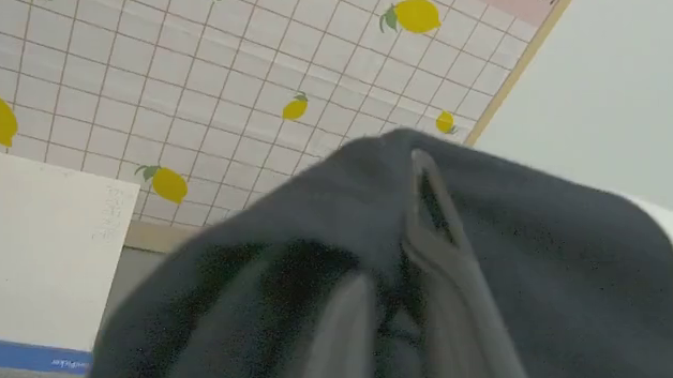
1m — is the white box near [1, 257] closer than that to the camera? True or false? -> True.
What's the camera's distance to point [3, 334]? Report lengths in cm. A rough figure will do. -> Approx. 59cm.
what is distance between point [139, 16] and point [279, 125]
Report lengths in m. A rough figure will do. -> Approx. 0.24m.
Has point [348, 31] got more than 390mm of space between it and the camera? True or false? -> True.
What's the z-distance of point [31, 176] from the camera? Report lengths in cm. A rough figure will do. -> Approx. 76cm.
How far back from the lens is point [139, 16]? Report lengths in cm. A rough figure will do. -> Approx. 65cm.
